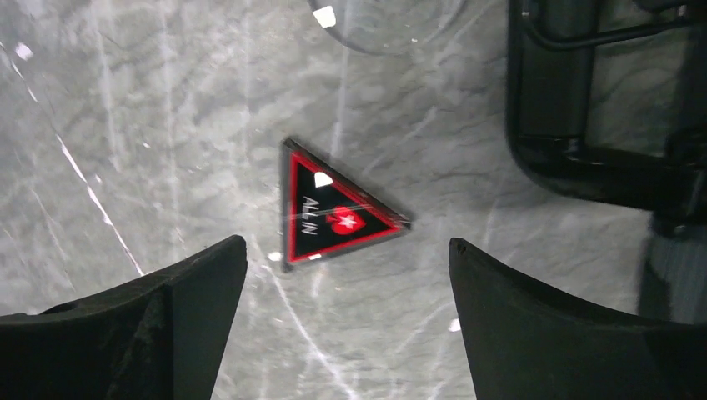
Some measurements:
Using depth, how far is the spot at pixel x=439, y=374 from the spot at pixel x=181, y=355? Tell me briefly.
From the spot at pixel x=439, y=374 to the spot at pixel x=181, y=355 it is 170 mm.

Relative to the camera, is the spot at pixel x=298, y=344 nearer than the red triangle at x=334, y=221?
No.

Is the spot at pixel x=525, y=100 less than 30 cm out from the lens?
Yes.

